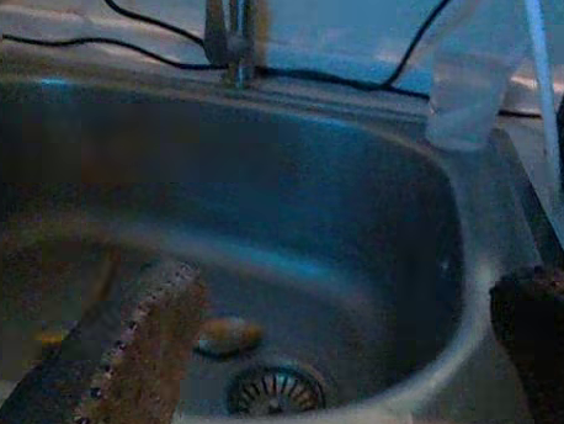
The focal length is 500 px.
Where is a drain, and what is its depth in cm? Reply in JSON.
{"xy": [264, 390], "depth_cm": 42.0}
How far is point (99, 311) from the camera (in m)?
0.073
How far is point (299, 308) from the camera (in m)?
0.481
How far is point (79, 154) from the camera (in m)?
0.506
